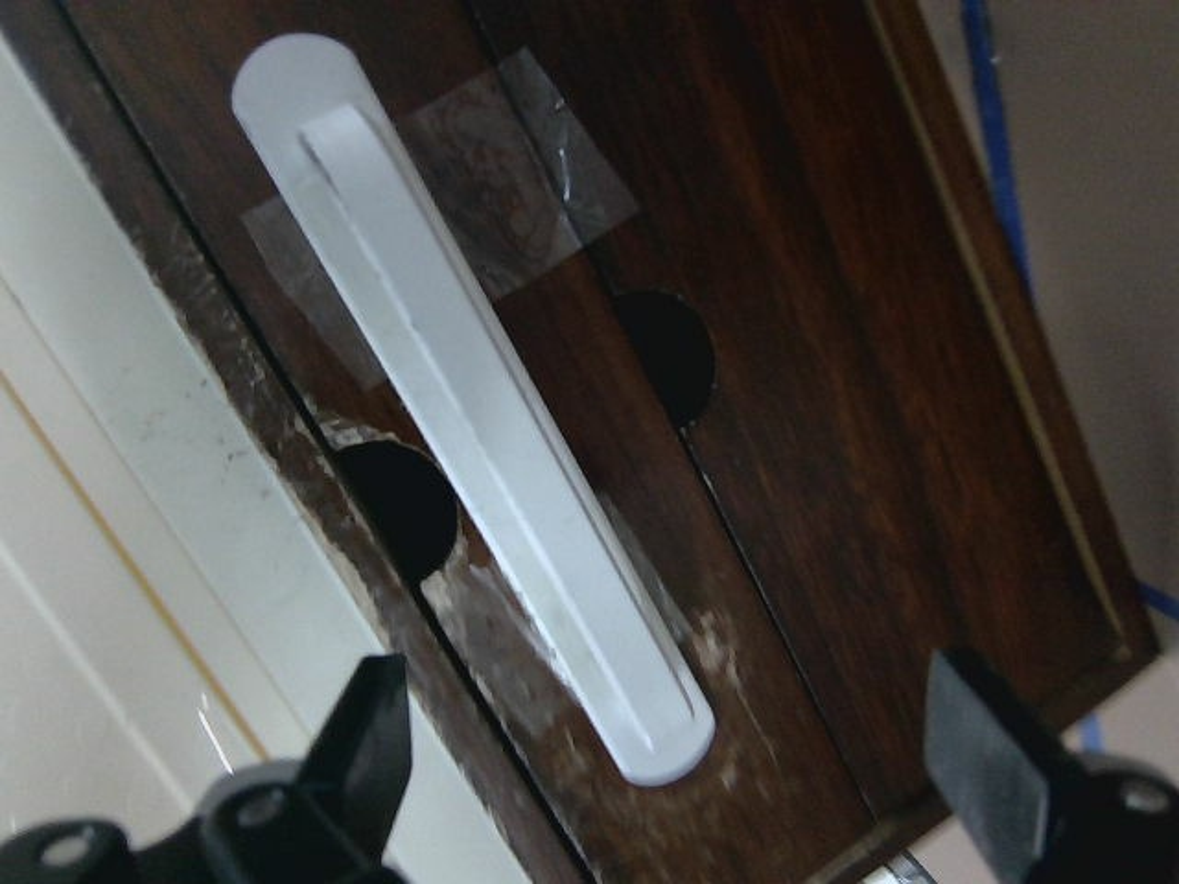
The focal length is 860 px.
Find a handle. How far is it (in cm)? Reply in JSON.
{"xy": [308, 111], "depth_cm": 18.9}
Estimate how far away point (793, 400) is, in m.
0.238
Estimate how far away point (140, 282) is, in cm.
20.1
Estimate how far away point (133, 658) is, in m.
0.216
